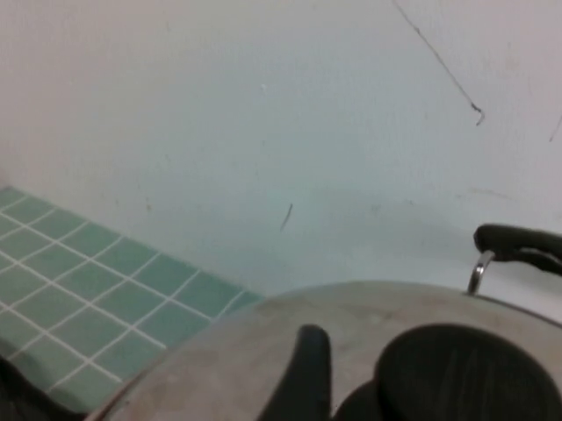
(1) Point (74, 135) closer than 300 millimetres to the lens? (yes/no)
Solution: No.
(2) Distance from point (489, 124) to point (58, 85)? Spell it out.
Solution: Three hundred seventy-four millimetres.
(3) Give me the direct distance from point (495, 283) to point (74, 135). Spell it out.
Solution: Three hundred ninety-three millimetres.
(4) If you measured straight from point (195, 251) to point (52, 409) with a ruler, what would you get? Spell it out.
Solution: One hundred ninety-eight millimetres.
(5) Tell me how far into the scene point (489, 124) sits, measured from the camera. Spell it out.
Solution: Two hundred ninety-two millimetres.
(6) Seen from the camera, which is farther off, point (58, 85) or point (52, 409)?
Solution: Point (58, 85).
(7) In this picture, how far from the camera is point (195, 251)? Spell it out.
Solution: Four hundred ninety-six millimetres.
(8) Find the distance between point (161, 185) and the camera. Spell it out.
Solution: Four hundred eighty-three millimetres.
